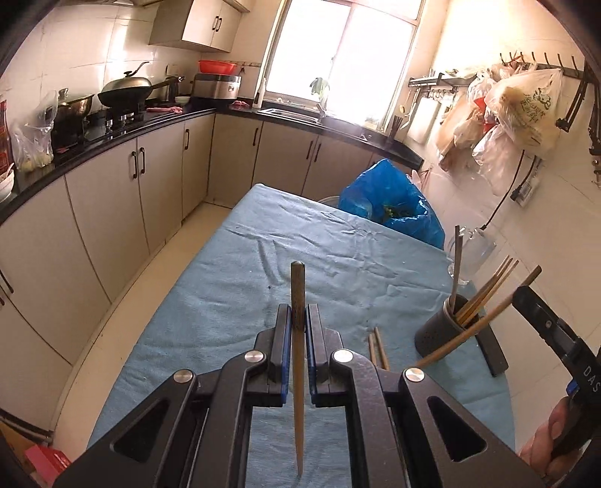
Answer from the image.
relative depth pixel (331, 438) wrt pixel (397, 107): -1.313 metres
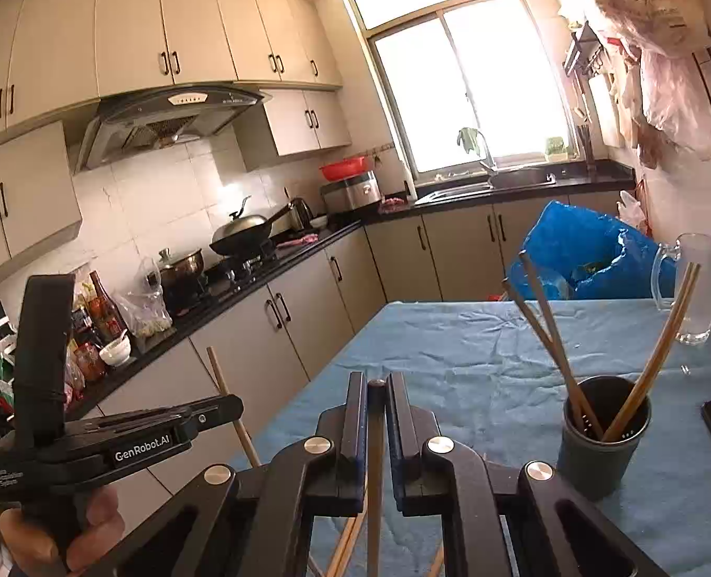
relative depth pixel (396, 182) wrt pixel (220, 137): 0.500 metres
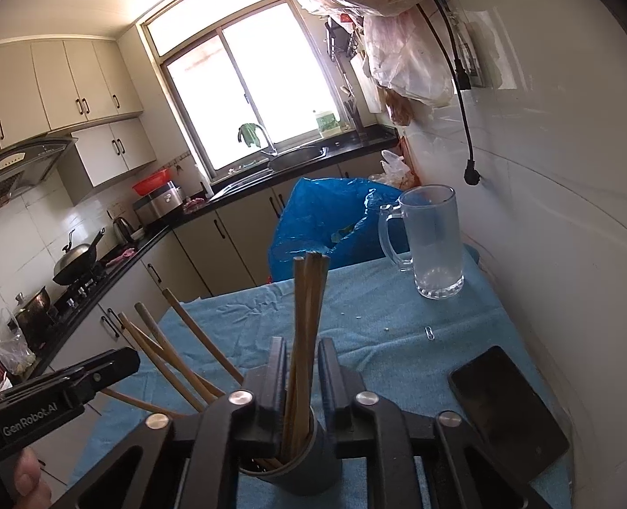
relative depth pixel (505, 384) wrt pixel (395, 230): -0.383 metres
